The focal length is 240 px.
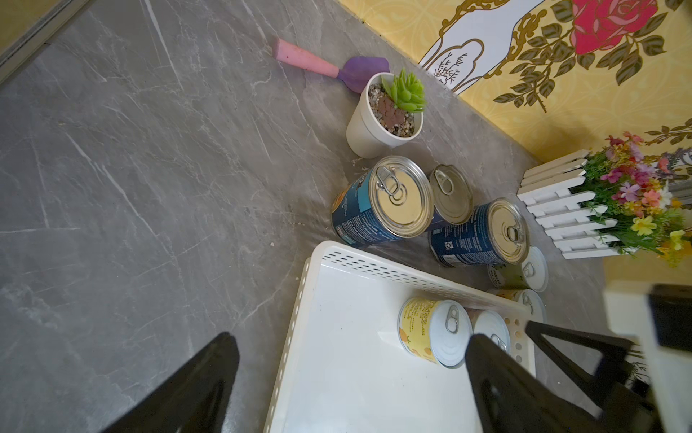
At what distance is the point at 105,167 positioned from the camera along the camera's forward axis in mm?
243

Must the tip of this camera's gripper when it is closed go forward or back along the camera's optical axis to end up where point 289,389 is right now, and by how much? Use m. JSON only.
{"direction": "forward", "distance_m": 0.109}

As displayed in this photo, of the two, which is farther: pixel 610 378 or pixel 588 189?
pixel 588 189

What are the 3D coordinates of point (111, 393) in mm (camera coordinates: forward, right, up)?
(210, -206, -149)

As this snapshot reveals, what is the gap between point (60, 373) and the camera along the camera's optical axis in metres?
0.200

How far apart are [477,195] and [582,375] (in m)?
0.317

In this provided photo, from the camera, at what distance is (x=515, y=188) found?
55.9 cm

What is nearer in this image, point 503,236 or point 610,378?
point 610,378

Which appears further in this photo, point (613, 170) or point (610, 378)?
point (613, 170)

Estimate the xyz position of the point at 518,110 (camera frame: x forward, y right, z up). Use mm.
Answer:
(563, 400, 217)

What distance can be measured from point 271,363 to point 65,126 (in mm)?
306

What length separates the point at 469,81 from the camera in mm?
536

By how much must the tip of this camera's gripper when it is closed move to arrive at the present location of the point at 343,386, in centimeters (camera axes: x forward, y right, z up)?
(19.8, -0.5, -15.1)

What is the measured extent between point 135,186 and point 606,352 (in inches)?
18.83

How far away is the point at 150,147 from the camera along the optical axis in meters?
0.264

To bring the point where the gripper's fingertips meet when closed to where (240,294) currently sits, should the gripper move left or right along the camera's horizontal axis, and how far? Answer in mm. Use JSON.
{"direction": "left", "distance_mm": 119}

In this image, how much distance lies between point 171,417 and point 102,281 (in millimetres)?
240

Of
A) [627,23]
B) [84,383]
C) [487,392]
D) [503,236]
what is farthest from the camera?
[627,23]

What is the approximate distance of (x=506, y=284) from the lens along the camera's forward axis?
0.431 metres

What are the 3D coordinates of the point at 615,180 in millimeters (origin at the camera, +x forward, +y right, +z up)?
(428, 475, 49)

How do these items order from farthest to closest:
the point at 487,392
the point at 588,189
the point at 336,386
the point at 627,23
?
the point at 588,189, the point at 627,23, the point at 336,386, the point at 487,392

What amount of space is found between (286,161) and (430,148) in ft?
0.922

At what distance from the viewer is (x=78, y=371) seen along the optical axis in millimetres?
205

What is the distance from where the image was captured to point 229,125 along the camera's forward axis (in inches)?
12.07

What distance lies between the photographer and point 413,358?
0.344m

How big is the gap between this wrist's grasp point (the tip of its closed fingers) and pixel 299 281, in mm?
216

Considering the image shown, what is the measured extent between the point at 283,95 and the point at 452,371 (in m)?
0.461
